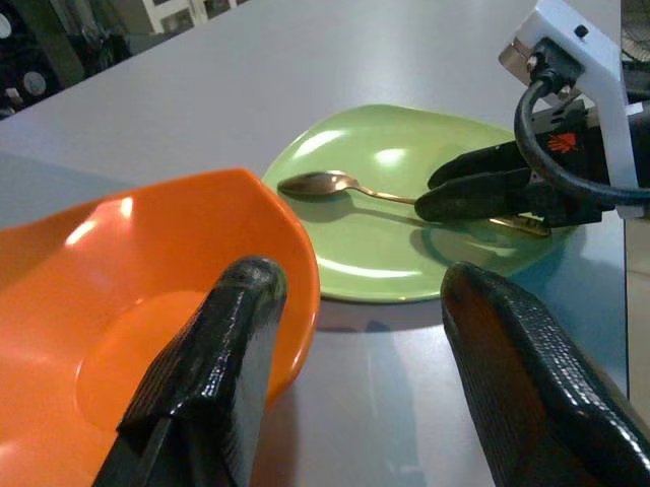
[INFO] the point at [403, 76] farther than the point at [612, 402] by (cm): 39.0
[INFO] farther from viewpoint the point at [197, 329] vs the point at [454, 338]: point at [454, 338]
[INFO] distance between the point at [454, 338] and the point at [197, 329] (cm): 5.9
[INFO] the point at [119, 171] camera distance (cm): 38.3
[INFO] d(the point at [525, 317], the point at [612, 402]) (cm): 1.7
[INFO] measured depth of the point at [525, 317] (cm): 6.9
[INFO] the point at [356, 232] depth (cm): 26.9
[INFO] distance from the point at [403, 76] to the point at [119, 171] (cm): 30.4
